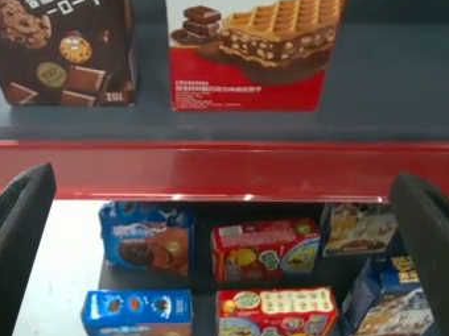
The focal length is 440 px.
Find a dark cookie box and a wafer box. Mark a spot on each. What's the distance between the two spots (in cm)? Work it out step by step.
Dark cookie box: at (50, 11), depth: about 23.2 cm
Wafer box: at (254, 12), depth: about 22.3 cm
Offset across the image: about 10.8 cm
Depth offset = 23.2 - 22.3 = 0.9 cm
Total distance = sqrt(offset across the image^2 + depth offset^2) = sqrt(10.8^2 + 0.9^2) = 10.8 cm
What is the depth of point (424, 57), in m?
0.33
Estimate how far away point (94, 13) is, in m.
0.23
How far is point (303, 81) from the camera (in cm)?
25.9
